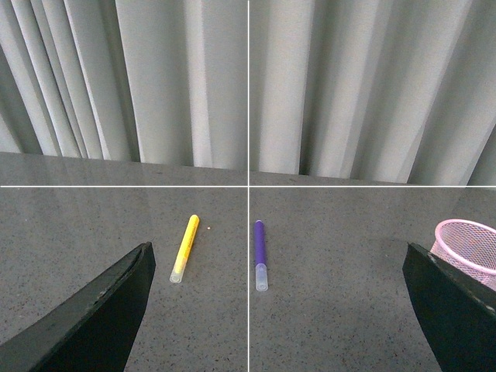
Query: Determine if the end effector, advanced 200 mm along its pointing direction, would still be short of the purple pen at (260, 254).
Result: Yes
